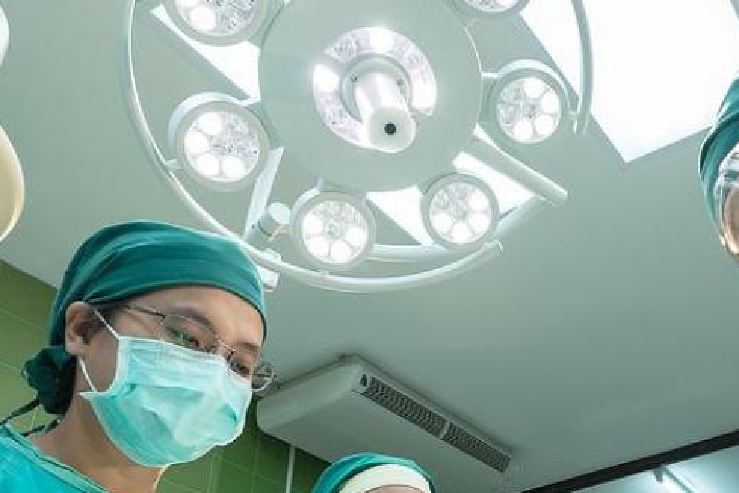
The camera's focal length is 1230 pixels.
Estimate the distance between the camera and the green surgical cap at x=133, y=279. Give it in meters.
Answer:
1.29 m.
